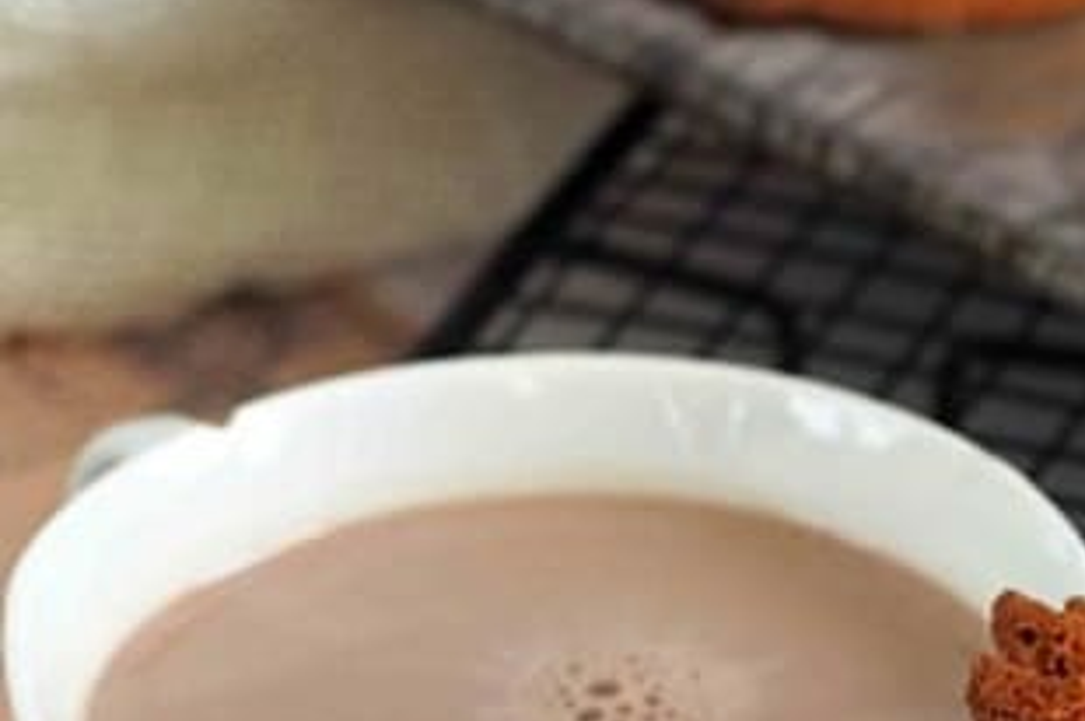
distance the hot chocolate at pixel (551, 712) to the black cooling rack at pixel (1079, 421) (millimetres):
152
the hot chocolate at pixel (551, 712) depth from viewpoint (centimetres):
53.8
